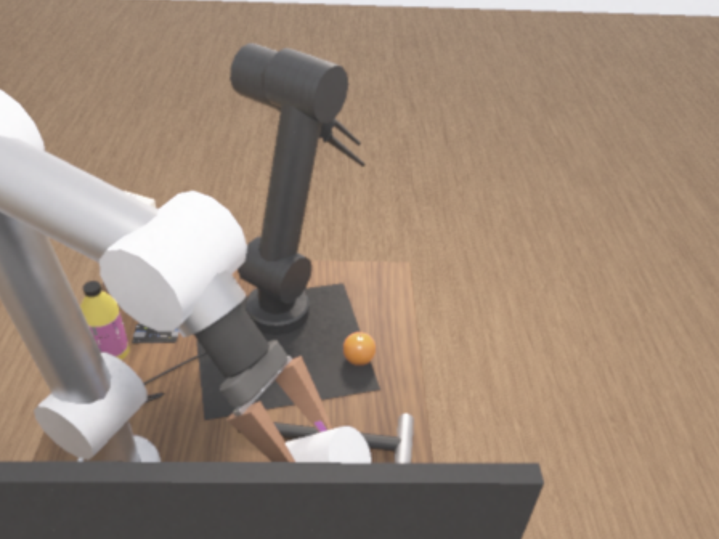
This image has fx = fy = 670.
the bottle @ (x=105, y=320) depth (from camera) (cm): 118.2
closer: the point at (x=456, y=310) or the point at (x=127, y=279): point at (x=127, y=279)
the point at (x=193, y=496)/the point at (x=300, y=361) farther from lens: point at (x=300, y=361)
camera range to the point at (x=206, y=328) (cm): 68.1
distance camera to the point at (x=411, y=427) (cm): 113.9
